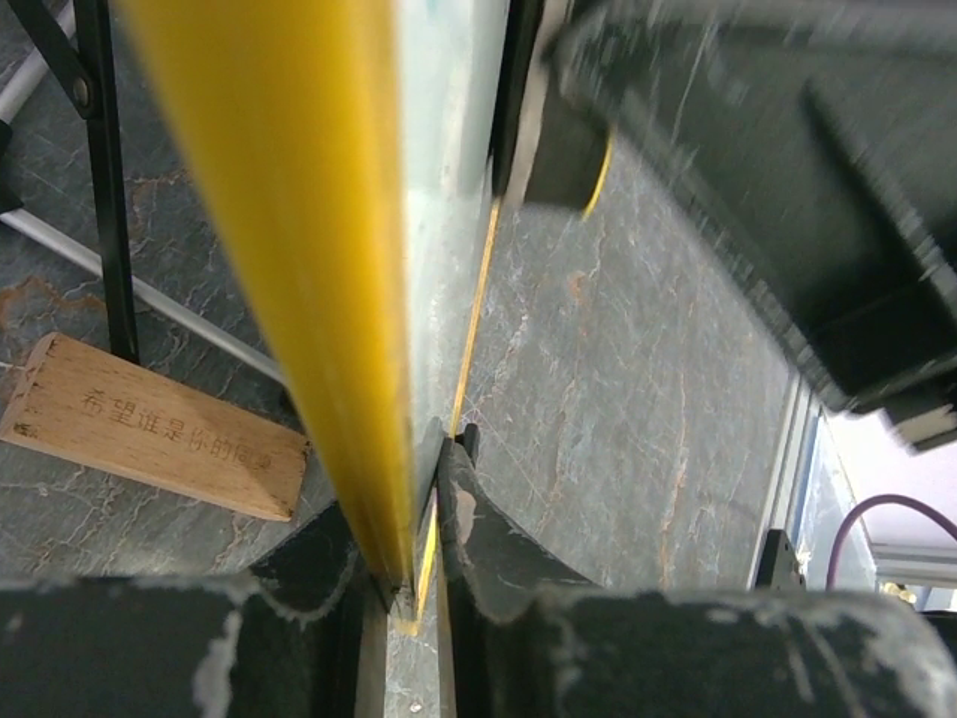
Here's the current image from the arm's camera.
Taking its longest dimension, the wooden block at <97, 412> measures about 0.074 m.
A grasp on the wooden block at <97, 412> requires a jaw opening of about 0.025 m.
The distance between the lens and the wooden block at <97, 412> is 0.149 m.
